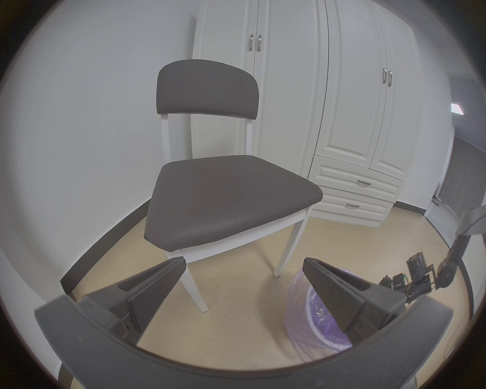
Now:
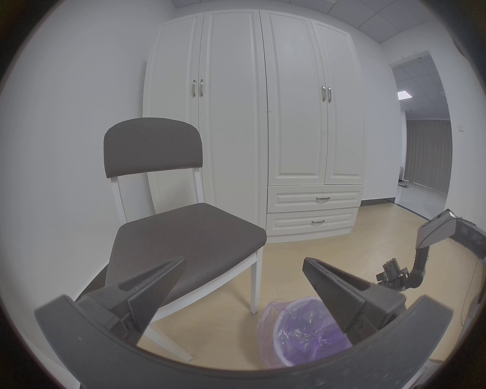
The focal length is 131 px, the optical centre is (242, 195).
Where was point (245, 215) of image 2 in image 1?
hidden
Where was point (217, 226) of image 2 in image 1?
[272, 175]
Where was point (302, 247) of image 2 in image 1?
[330, 227]
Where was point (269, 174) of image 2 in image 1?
[317, 143]
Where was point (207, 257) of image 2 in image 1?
[269, 197]
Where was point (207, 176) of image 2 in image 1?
[255, 132]
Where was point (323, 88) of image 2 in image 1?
[384, 70]
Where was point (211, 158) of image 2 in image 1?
[261, 115]
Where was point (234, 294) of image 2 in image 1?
[260, 254]
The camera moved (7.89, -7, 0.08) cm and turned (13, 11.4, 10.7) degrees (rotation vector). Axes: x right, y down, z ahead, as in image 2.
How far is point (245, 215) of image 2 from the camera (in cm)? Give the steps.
Match in image 1: hidden, so can't triangulate
Depth by eye ≈ 86.3 cm
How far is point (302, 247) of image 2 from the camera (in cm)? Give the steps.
Match in image 1: (330, 227)
Lens distortion: too large to triangulate
Depth by eye ≈ 86.8 cm
